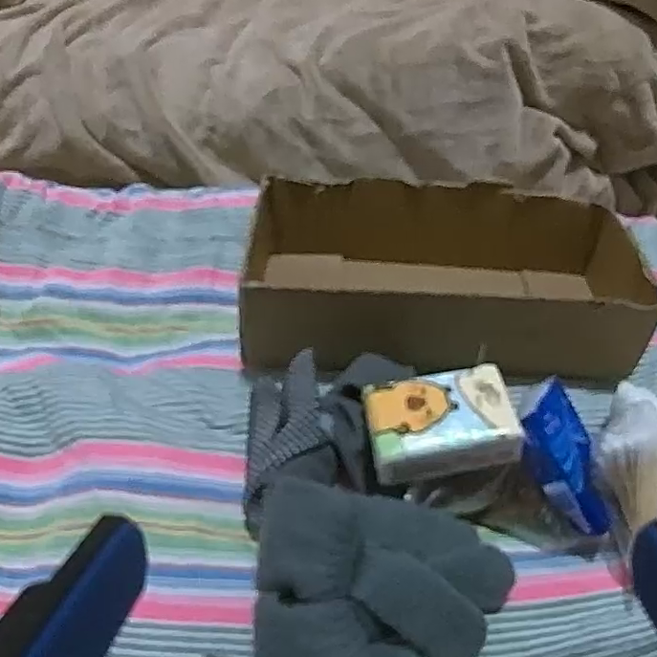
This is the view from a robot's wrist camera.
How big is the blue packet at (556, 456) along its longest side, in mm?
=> 73 mm
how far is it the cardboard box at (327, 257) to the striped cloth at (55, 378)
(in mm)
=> 212 mm
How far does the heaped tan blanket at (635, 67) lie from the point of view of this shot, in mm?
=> 479 mm
